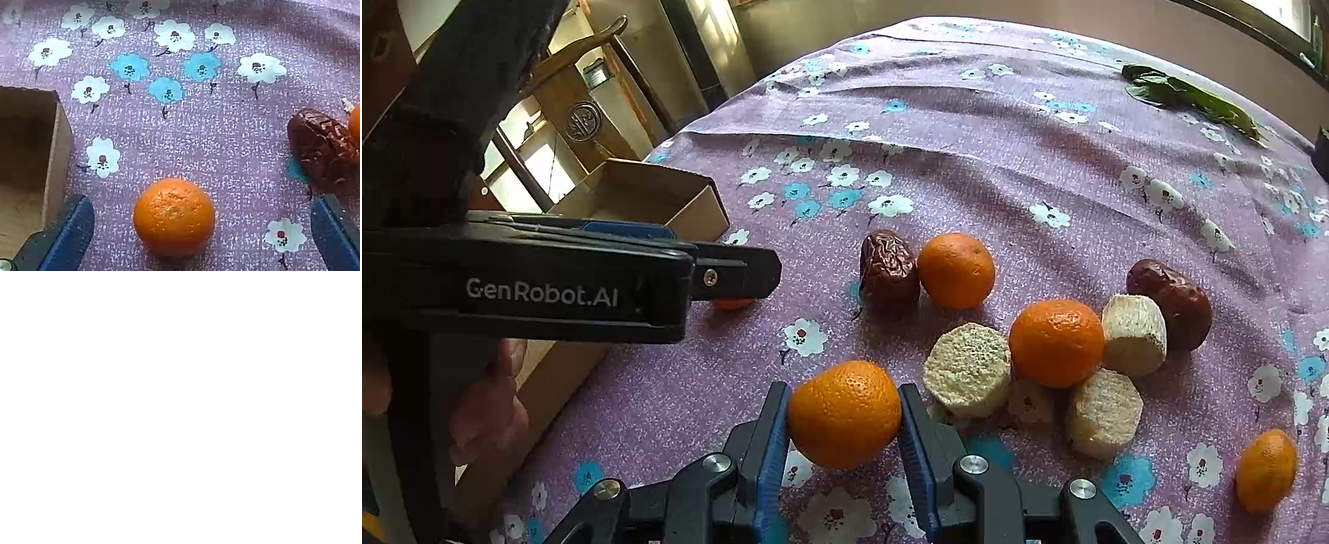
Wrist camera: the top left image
From the image, the width of the mandarin at pixel <173, 217> is estimated at 1.4 in.
